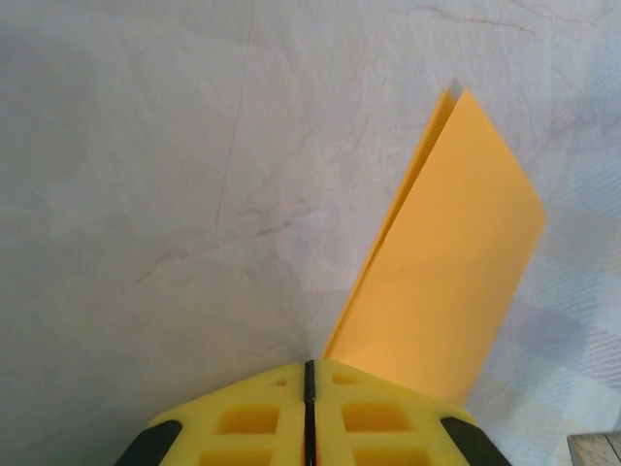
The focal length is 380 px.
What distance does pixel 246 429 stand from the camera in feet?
0.233

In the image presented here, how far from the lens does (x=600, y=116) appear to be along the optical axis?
179mm

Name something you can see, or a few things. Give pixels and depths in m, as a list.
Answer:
- folded sheet (446, 261): 0.118 m

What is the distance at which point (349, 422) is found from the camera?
0.070 metres

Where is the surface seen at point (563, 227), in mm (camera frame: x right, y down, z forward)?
(126, -3, 184)

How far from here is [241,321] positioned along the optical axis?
0.250 ft

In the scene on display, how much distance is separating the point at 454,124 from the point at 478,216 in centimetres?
3.5

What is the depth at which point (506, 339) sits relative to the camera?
0.171 m

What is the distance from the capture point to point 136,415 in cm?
6.7

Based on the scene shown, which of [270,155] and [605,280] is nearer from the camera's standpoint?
[270,155]

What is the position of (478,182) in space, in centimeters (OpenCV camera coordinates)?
(5.5, -1.7, 12.0)

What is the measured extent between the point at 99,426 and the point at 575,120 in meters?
0.198

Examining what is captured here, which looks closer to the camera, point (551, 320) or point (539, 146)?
point (539, 146)

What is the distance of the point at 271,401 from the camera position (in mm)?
69

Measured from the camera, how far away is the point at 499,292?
152mm

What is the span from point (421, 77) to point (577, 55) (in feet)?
0.327

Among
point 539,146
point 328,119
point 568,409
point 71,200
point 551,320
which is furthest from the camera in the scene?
point 568,409

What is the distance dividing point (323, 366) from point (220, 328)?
0.97 inches
